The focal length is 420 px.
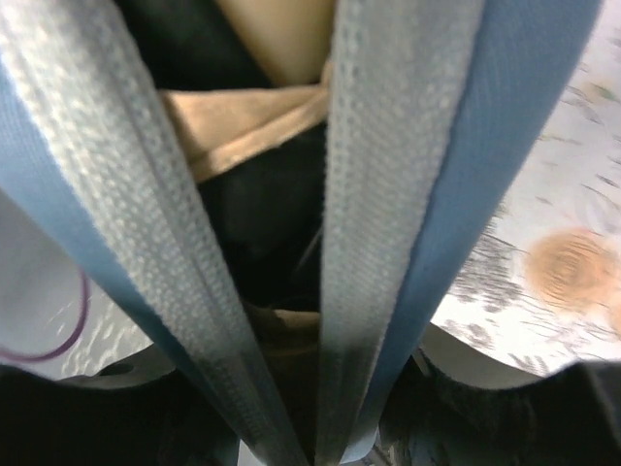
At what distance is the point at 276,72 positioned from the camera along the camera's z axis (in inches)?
2.17

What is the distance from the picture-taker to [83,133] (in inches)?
1.83

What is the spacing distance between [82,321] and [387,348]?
48.7 centimetres

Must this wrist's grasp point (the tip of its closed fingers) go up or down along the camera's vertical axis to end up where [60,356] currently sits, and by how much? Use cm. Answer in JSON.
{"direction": "down", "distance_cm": 13.0}

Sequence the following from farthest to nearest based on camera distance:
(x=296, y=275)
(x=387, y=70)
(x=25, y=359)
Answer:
(x=25, y=359) > (x=296, y=275) > (x=387, y=70)

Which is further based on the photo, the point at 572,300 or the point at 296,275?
the point at 572,300

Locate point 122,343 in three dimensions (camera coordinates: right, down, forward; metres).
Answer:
(-0.193, 0.113, 0.429)

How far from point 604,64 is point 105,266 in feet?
0.764

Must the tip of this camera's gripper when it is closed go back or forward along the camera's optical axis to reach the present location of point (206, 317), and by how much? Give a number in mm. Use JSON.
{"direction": "back", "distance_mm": 86}

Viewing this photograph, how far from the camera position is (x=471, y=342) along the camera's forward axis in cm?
24.4

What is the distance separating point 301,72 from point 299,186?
0.016 metres

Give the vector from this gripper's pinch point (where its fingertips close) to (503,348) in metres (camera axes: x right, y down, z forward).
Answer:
(0.109, 0.045, 0.085)

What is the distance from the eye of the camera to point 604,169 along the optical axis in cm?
20.1

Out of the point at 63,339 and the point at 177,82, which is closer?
the point at 177,82

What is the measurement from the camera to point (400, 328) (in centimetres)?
6.8

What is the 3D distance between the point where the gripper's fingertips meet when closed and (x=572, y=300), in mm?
151

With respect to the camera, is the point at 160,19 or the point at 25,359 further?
the point at 25,359

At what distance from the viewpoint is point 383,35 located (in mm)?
43

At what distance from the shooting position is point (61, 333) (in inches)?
19.58

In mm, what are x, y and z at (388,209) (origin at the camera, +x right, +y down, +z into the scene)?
(10, -3, 53)

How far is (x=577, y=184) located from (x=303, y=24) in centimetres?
20.6

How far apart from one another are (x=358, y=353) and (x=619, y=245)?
194 millimetres

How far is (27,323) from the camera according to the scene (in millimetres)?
543

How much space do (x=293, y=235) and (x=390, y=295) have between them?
0.018m

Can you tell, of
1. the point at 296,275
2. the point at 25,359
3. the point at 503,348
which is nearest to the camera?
the point at 296,275

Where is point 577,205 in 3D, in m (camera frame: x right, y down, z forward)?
(0.134, -0.014, 0.208)

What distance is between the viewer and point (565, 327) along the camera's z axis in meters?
0.217
